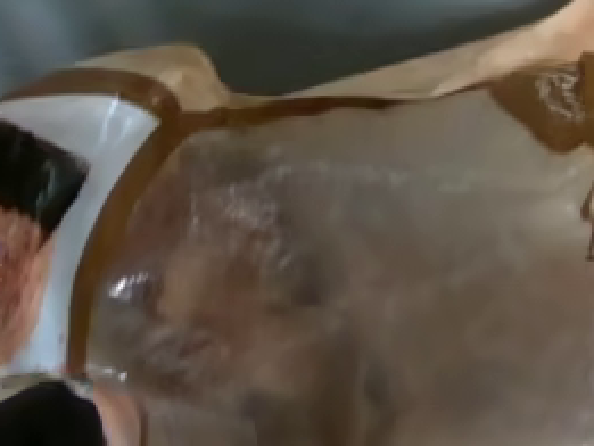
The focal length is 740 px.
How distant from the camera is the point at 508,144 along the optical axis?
12.9 centimetres

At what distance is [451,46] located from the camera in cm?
14.1

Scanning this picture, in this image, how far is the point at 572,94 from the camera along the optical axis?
0.13 meters

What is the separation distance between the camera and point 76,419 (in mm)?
106

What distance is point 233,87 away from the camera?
0.474 feet

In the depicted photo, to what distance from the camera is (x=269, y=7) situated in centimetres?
14.2

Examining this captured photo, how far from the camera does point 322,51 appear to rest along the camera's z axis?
14.3cm

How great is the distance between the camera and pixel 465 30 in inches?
5.52
